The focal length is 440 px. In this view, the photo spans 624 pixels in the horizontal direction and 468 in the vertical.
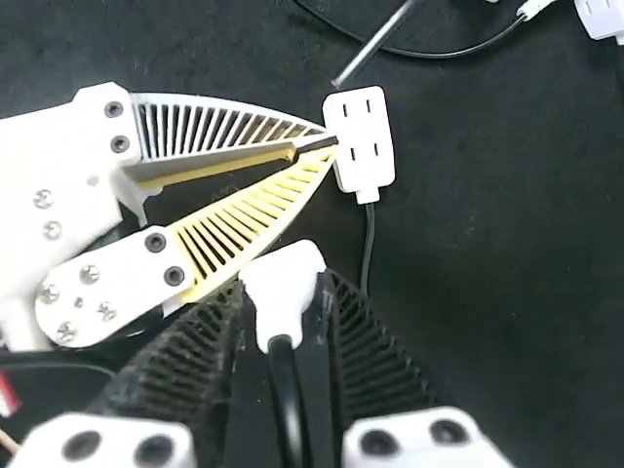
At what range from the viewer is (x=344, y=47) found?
0.232m

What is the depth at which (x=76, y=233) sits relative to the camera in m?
0.110

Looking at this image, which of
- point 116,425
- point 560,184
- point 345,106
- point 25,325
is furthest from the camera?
point 560,184

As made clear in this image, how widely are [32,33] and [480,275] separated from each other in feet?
0.883

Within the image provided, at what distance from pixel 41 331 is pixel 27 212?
0.029 meters

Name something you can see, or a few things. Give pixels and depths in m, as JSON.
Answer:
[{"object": "white outlet socket", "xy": [361, 137], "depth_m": 0.217}, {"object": "white plug", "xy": [282, 279], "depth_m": 0.129}]

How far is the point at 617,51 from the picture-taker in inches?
9.51

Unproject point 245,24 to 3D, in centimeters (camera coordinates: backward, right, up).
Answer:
(-22.8, -3.2, 10.4)

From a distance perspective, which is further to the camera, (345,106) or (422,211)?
(422,211)

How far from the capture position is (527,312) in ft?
0.842

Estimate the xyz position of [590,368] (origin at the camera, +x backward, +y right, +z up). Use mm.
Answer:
(-260, 166, -82)

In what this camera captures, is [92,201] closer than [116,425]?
No

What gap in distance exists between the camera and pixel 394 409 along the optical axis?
83 millimetres

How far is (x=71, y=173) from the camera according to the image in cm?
11.4

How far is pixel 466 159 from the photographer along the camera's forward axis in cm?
24.3

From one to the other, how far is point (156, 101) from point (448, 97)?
0.163 metres

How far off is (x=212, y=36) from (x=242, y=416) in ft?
0.678

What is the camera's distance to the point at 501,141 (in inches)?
9.52
